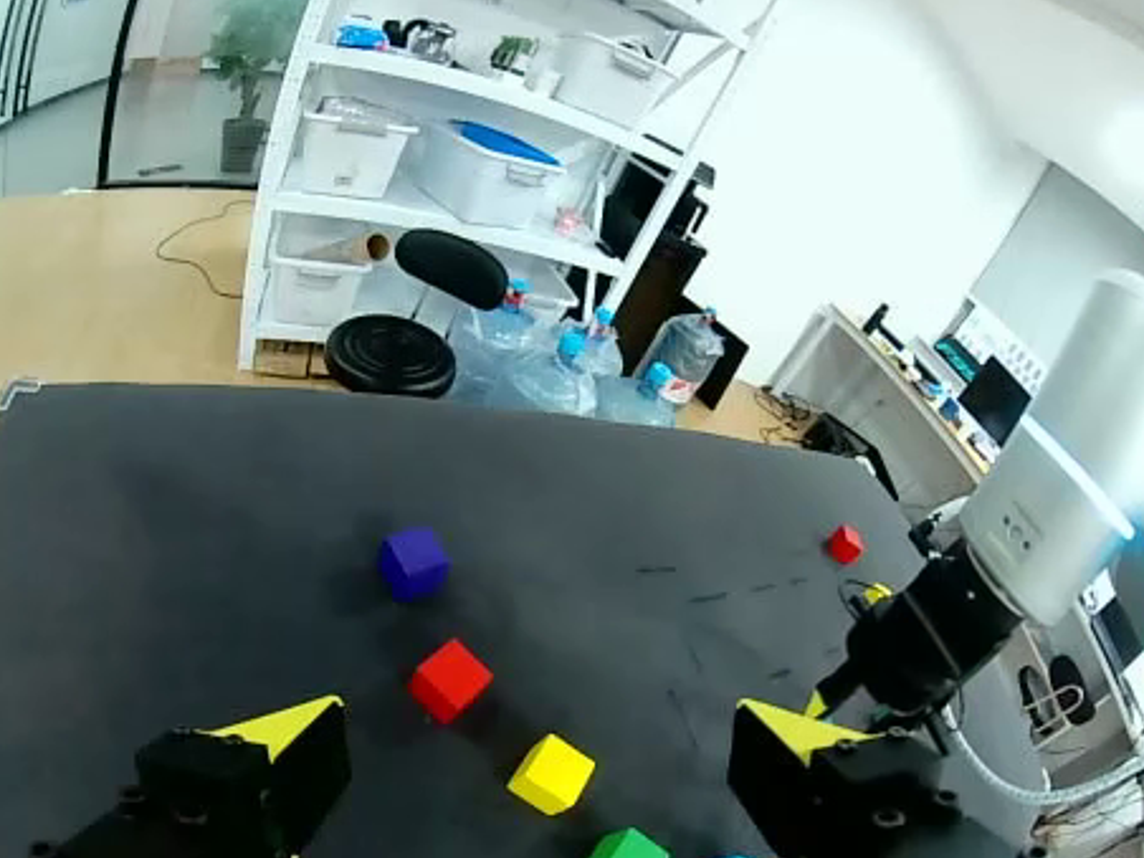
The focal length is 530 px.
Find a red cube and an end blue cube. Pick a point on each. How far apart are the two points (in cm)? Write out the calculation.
Red cube: at (449, 679), depth ≈ 26.1 cm
End blue cube: at (416, 563), depth ≈ 30.2 cm
Offset across the image ≈ 6.2 cm
Depth offset = 30.2 − 26.1 = 4.1 cm
Straight-line distance = √(offset across the image² + depth offset²) = √(6.2² + 4.1²) = 7.4 cm
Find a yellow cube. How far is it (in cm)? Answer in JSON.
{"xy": [550, 780], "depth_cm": 24.4}
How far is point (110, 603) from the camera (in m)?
0.224
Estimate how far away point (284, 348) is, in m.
1.497
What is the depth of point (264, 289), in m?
1.294
